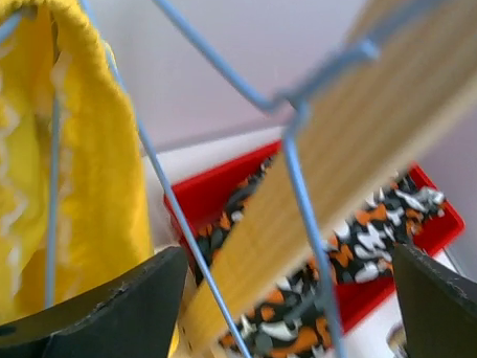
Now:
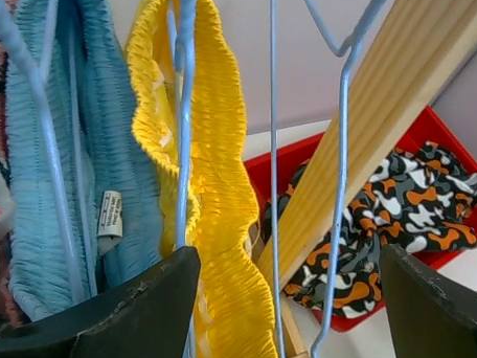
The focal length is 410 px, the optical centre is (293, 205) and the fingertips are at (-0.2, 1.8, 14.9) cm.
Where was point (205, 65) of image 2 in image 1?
[92, 103]
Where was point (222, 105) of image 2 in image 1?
[112, 158]
